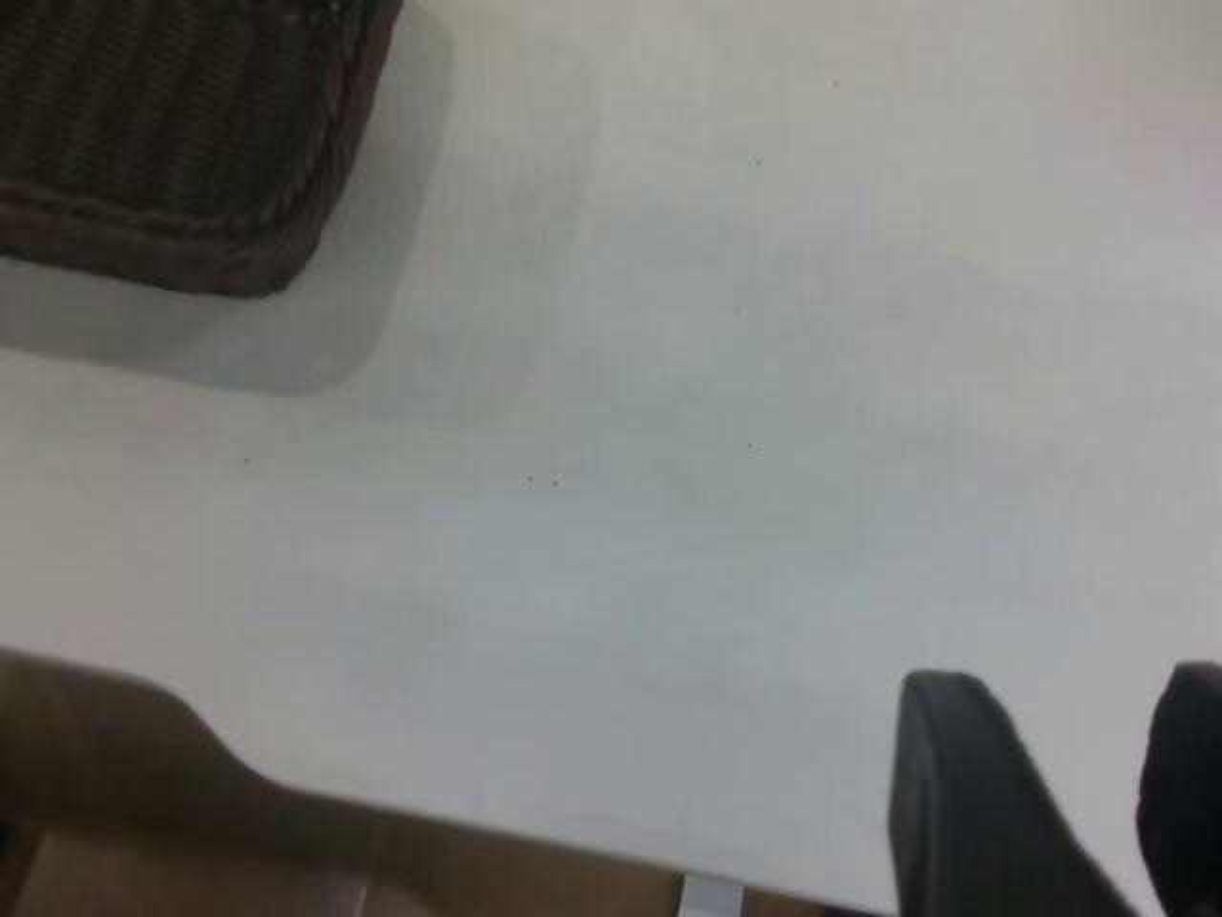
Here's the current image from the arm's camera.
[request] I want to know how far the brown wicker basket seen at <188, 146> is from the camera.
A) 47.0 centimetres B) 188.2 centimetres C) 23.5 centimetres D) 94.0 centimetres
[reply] A) 47.0 centimetres
